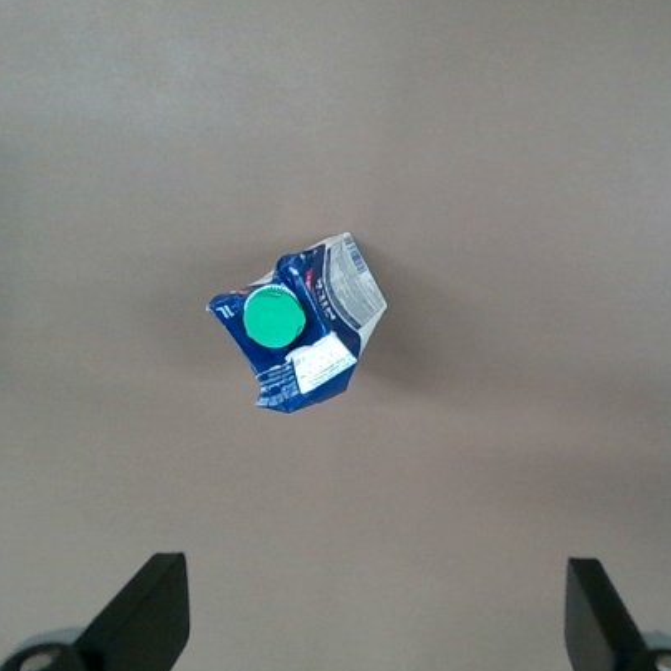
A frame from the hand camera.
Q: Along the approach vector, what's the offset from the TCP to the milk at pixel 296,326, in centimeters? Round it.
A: 18 centimeters
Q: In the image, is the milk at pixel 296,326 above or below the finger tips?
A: above
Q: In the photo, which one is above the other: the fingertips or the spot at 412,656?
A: the fingertips
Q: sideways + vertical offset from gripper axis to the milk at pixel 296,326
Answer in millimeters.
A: 56 millimeters left, 46 millimeters up
